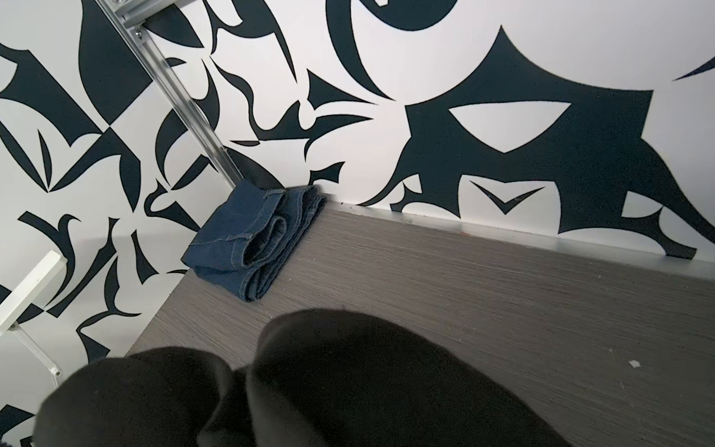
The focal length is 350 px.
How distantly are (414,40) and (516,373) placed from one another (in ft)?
1.203

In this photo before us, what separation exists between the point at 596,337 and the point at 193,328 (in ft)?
2.020

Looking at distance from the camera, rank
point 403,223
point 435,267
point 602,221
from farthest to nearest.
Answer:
point 403,223 > point 435,267 > point 602,221

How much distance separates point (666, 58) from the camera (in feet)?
1.162

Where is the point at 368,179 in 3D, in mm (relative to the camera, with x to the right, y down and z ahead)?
(12, -69, 648)

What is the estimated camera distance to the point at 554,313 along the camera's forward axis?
0.456 m

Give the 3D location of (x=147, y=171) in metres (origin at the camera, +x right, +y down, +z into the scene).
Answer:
(-0.442, -0.103, 0.678)

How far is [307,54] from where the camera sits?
1.681ft

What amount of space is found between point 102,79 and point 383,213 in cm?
56.1

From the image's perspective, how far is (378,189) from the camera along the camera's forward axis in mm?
652

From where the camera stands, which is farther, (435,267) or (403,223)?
(403,223)

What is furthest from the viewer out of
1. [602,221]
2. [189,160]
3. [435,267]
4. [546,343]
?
[189,160]

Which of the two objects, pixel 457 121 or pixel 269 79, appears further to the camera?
pixel 269 79

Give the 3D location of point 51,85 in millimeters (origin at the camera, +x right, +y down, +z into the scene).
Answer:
(-514, -221, 523)

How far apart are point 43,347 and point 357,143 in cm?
68.4

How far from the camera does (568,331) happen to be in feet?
1.437

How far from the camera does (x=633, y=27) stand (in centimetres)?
34.8

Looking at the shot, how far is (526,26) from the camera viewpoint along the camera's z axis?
379 millimetres

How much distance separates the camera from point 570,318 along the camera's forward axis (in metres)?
0.447

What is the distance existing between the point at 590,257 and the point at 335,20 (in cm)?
41.0

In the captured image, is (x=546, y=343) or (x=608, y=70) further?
(x=546, y=343)

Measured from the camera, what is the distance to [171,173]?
72.2 cm

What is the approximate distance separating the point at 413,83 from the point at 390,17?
0.077 metres
